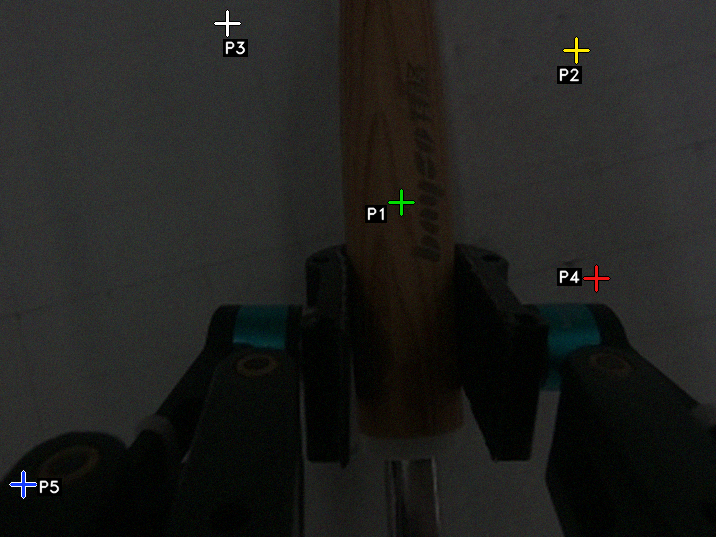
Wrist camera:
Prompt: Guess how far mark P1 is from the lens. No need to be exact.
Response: 8 cm.

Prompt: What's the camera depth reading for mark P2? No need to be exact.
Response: 11 cm.

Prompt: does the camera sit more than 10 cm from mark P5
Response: No.

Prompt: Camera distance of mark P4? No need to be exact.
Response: 11 cm.

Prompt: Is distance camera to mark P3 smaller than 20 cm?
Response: Yes.

